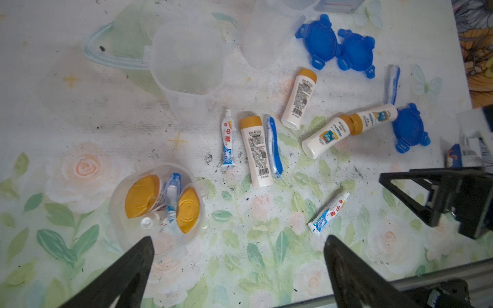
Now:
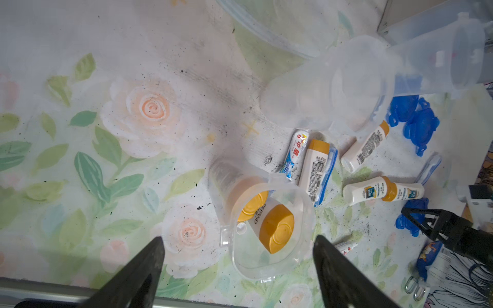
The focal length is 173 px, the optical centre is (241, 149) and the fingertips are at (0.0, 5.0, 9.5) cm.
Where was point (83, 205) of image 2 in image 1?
[57, 273]
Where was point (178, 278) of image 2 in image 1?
[170, 306]
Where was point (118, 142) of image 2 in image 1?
[67, 207]
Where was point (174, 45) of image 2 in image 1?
[84, 112]
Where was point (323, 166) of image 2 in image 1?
[262, 137]
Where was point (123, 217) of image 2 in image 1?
[94, 268]
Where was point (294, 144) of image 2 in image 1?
[224, 133]
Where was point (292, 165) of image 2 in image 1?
[228, 151]
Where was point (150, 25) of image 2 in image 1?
[60, 109]
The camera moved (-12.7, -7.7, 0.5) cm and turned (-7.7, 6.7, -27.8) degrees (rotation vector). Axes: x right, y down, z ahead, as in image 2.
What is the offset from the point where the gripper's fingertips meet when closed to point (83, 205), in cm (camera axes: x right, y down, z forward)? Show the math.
Match in image 1: (57, 273)
Lens distortion: small
Corrected for the turn = (57, 273) rotated by (7.7, -6.7, 27.8) degrees = (-18, 146)
Parallax in x = -18 − 83 = -101 px
Pixels from centre = -18 − 241 = -259 px
Depth = (focal length × move right − pixels from centre × move ahead) ÷ parallax = (173 × (-12.7) − (-259) × 0.5) ÷ (-101) = (-2197.1 − (-129.5)) ÷ (-101) = -2067.6 ÷ (-101) = 20.5 cm
Right of the camera ≈ -18.7 cm
Down from the camera ≈ 6.3 cm
From the fingertips = (right, down, depth) − fingertips = (-18.7, 6.3, 20.5) − (0.0, 5.0, 9.5) = (-18.7, 1.3, 11.0) cm
If I closed now, would that point be between the fingertips? no
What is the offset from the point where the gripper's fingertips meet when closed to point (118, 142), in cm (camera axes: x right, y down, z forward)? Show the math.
Match in image 1: (67, 207)
Lens distortion: small
Corrected for the turn = (67, 207) rotated by (7.7, -6.7, 27.8) degrees = (19, 85)
Parallax in x = 19 − 118 = -99 px
Pixels from centre = 19 − 241 = -222 px
Depth = (focal length × move right − pixels from centre × move ahead) ÷ parallax = (173 × (-12.7) − (-222) × 0.5) ÷ (-99) = (-2197.1 − (-111)) ÷ (-99) = -2086.1 ÷ (-99) = 21.1 cm
Right of the camera ≈ -15.0 cm
Down from the camera ≈ -0.7 cm
From the fingertips = (right, down, depth) − fingertips = (-15.0, -0.7, 21.1) − (0.0, 5.0, 9.5) = (-15.0, -5.7, 11.6) cm
If I closed now, would that point be between the fingertips? no
